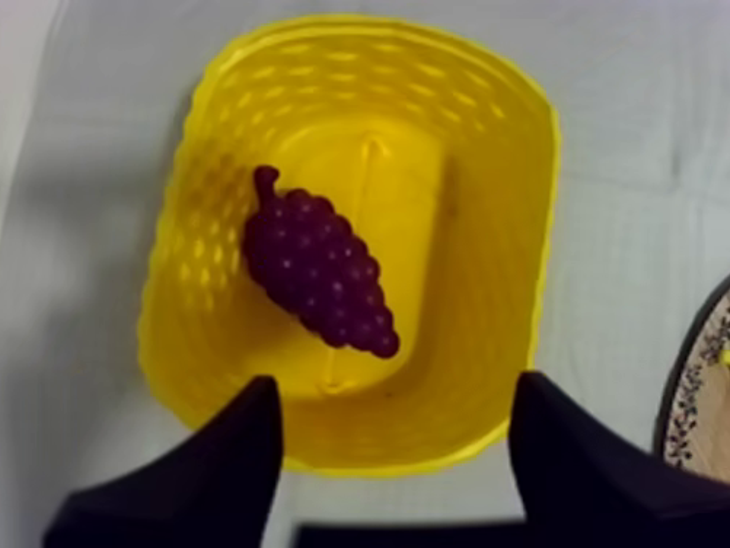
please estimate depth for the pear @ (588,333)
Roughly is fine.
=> There isn't a pear in this view.
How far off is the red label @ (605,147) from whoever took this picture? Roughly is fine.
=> I don't see the red label anywhere in the frame.
